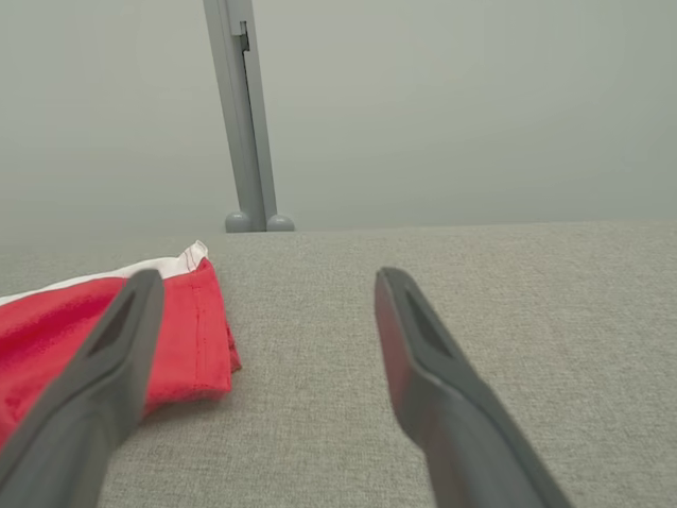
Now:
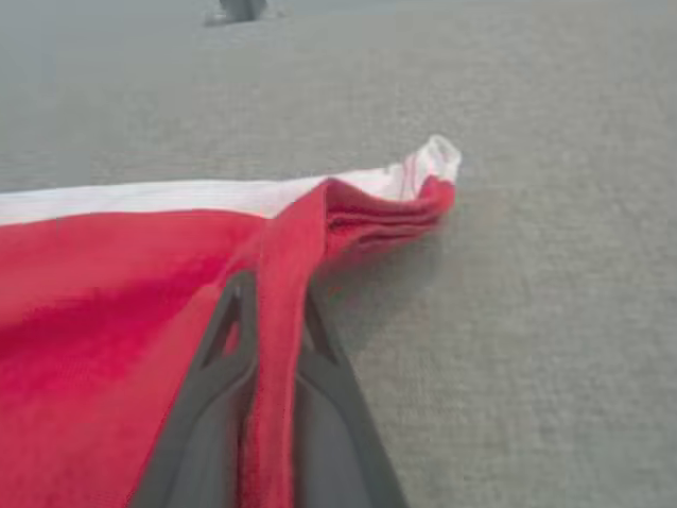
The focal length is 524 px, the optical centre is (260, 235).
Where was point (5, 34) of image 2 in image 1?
[59, 215]
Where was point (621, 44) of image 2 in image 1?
[528, 281]
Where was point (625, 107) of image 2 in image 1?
[526, 324]
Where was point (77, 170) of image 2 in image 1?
hidden
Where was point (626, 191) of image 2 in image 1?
[521, 379]
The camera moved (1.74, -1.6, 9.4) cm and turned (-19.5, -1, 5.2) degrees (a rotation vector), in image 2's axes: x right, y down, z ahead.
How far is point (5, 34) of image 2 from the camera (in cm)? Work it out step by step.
Same point in image 1: (59, 215)
Lens distortion: small
Without the rotation = (59, 215) rotated by (19.5, 1, -5.2) degrees = (47, 48)
Disparity in x = 47 - 5 = 42 px
Pixels from centre = 47 - 260 = -213 px
Depth = (focal length * move right - pixels from centre * move ahead) / disparity = (524 * 1.74 - (-213) * 9.4) / 42 = (911.76 - (-2002.2)) / 42 = 2913.96 / 42 = 69.4 cm
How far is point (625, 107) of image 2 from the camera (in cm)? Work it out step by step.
Same point in image 1: (526, 324)
Lens distortion: small
Without the rotation = (526, 324) rotated by (19.5, 1, -5.2) degrees = (539, 119)
Disparity in x = 539 - 625 = -86 px
Pixels from centre = 539 - 260 = 279 px
Depth = (focal length * move right - pixels from centre * move ahead) / disparity = (524 * 1.74 - 279 * 9.4) / (-86) = (911.76 - 2622.6) / (-86) = -1710.84 / (-86) = 19.9 cm
